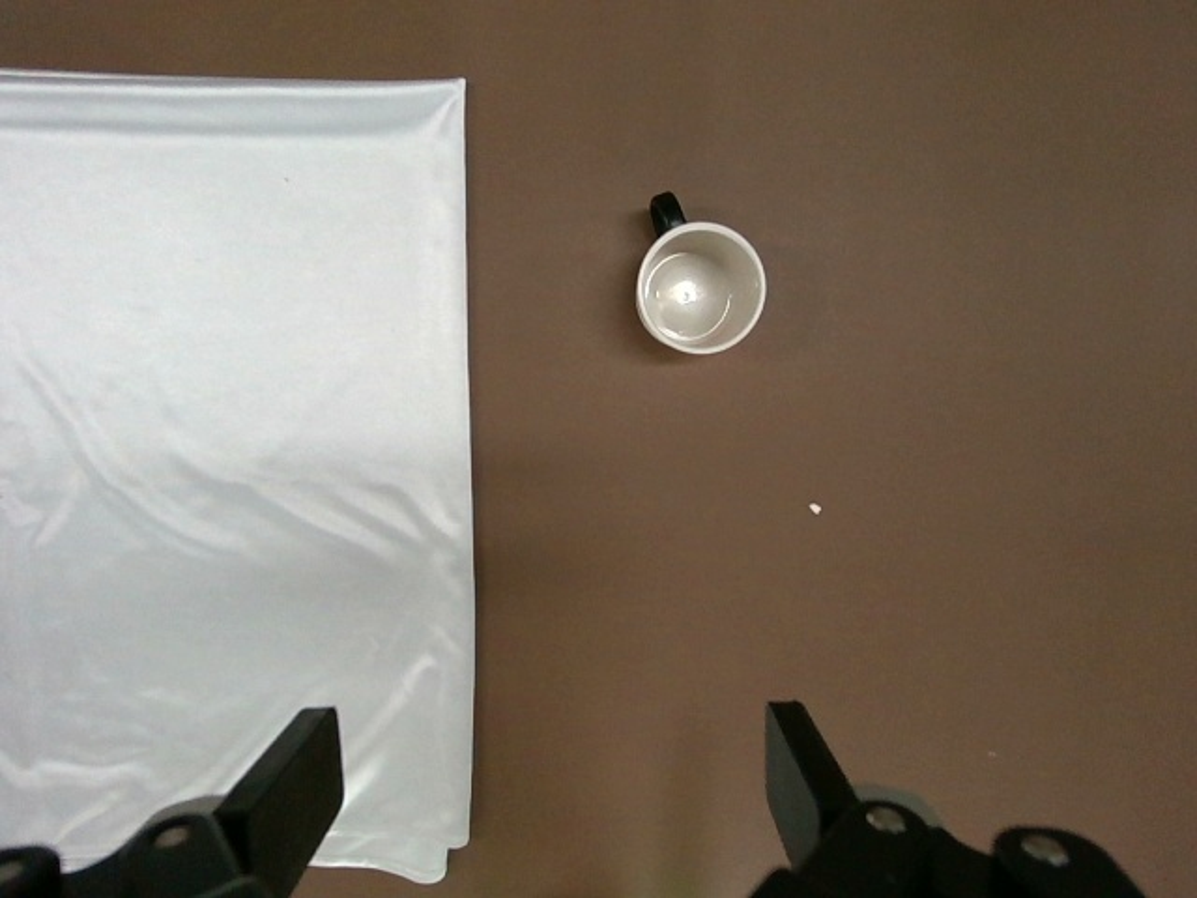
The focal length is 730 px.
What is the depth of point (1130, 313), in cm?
61.3
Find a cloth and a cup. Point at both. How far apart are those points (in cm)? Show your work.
Cloth: at (238, 528), depth ≈ 63.6 cm
Cup: at (700, 285), depth ≈ 60.5 cm
Difference in the image plane ≈ 45.3 cm
Depth difference = 63.6 - 60.5 = 3.1 cm
Distance = sqrt(difference in the image plane^2 + depth difference^2) = sqrt(45.3^2 + 3.1^2) = 45.4 cm
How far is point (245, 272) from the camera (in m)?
0.607
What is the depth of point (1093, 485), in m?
0.633
